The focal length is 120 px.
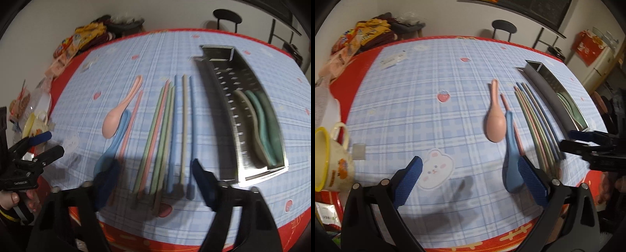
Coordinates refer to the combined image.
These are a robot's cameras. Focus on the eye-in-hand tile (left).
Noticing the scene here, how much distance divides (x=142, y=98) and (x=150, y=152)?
11.1 cm

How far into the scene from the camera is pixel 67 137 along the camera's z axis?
0.812ft

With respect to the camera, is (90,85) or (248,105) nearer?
(248,105)

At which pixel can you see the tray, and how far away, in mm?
[238,110], 174 mm

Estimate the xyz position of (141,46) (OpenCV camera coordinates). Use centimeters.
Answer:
(-4.3, -28.3, 33.5)

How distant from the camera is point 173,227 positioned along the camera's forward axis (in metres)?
0.128

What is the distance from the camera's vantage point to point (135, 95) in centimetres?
24.0

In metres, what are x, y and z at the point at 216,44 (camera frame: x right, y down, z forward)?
(0.190, -0.263, 0.266)

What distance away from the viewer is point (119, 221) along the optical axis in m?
0.146

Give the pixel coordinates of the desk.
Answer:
[223,35]

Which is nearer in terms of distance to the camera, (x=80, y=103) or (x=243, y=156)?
(x=243, y=156)

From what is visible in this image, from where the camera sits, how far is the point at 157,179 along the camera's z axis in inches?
6.47

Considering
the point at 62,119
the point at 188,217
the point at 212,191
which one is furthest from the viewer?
the point at 62,119

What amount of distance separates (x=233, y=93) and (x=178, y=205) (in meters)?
0.220

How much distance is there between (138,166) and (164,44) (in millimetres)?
358

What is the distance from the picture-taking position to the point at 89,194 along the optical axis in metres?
0.064

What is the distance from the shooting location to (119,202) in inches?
6.34

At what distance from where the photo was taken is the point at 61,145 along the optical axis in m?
0.242
